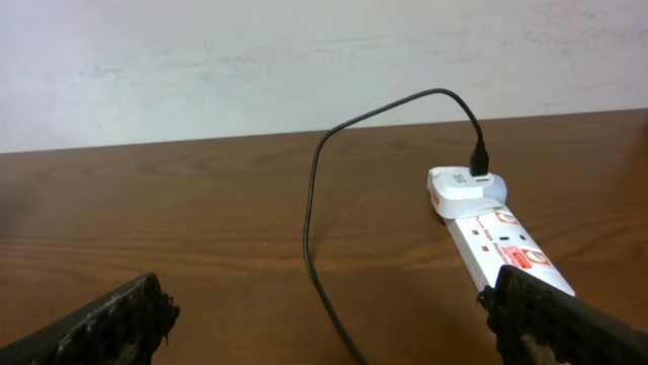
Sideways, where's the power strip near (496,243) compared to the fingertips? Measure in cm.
Just about 16.0 centimetres to the right.

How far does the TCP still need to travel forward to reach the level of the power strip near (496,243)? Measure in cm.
17.8 centimetres ahead.

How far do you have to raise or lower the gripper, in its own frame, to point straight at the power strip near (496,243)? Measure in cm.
You'd move 10.6 centimetres down.

